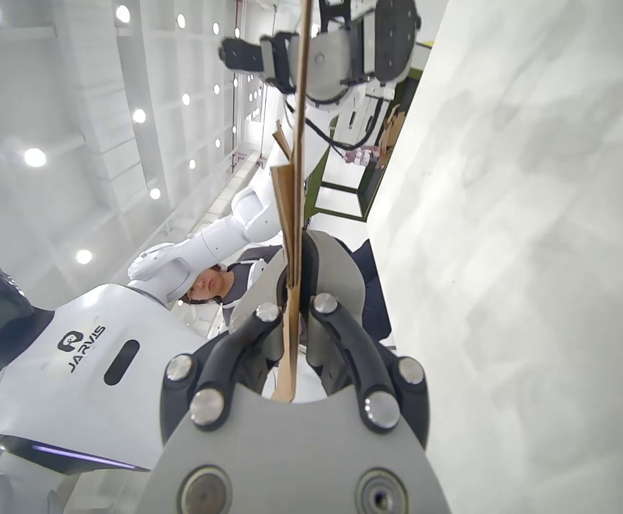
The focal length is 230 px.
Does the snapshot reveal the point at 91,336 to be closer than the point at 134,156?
Yes

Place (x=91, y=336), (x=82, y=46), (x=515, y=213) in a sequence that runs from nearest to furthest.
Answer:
(x=515, y=213) < (x=91, y=336) < (x=82, y=46)

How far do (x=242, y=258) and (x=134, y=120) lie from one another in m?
5.064

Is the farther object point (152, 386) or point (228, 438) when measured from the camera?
point (152, 386)

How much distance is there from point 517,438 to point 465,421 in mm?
65

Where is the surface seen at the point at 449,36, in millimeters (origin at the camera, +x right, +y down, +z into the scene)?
(261, -367, 379)

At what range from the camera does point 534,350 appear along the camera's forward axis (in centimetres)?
17.7

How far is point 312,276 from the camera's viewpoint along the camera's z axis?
0.100m

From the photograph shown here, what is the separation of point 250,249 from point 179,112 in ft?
18.146

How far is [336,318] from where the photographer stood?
0.264 feet

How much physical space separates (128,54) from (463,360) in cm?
599.4

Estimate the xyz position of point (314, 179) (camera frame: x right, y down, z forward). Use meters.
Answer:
(0.048, -0.296, 1.089)

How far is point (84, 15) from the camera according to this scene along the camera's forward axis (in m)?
3.024

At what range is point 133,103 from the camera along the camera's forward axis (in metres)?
4.219

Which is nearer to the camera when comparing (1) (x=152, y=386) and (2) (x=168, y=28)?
(1) (x=152, y=386)

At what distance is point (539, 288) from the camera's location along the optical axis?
0.184 metres

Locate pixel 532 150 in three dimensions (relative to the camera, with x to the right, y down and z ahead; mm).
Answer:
(225, -90, 208)

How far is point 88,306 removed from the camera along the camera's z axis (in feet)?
1.220

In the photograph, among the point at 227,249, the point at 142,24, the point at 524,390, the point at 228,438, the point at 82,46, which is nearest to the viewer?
the point at 228,438

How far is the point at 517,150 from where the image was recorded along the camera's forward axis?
22.5cm

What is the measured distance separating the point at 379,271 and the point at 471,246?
0.281 meters

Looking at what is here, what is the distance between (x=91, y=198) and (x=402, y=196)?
5275mm

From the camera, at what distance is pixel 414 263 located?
0.403 metres
